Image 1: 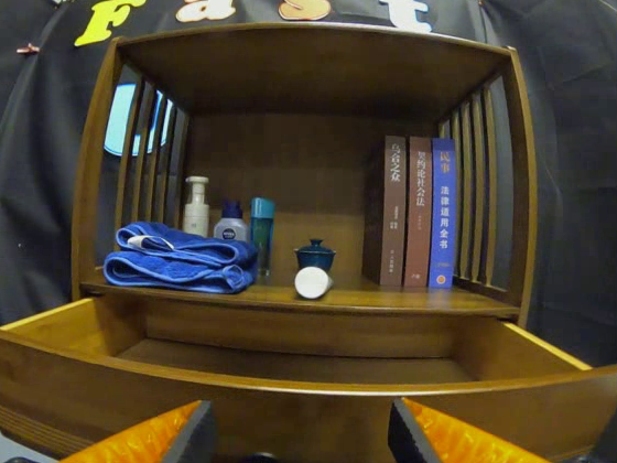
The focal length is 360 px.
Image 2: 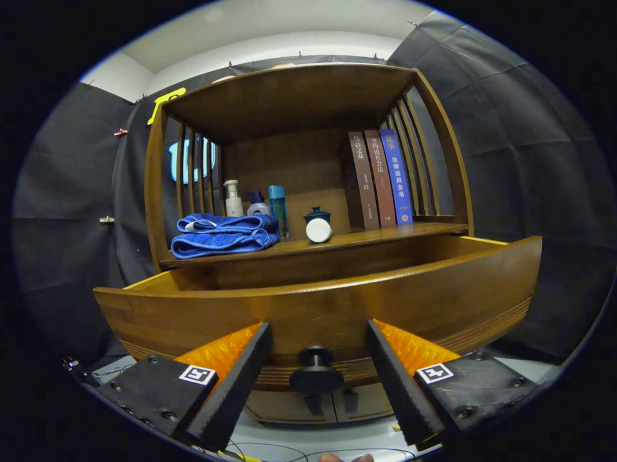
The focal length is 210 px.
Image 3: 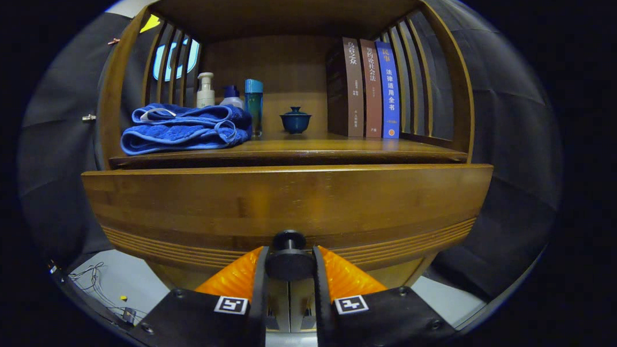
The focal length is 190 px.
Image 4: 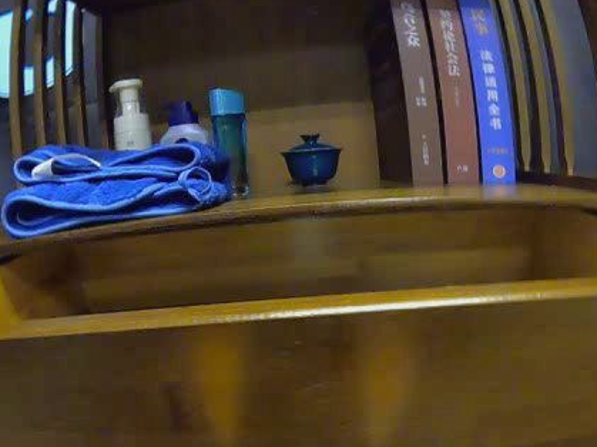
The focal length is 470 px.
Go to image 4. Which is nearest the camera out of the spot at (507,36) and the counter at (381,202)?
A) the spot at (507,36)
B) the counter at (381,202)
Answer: B
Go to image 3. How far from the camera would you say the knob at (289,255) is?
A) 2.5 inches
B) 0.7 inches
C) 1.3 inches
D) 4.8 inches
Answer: D
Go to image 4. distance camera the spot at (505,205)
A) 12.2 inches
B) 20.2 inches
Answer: A
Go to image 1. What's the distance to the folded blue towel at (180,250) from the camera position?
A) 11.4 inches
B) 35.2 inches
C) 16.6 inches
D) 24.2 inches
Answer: C
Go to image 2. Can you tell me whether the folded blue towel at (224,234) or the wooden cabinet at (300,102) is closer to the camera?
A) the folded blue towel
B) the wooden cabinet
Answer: A
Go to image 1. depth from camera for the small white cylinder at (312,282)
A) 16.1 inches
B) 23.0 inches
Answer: A
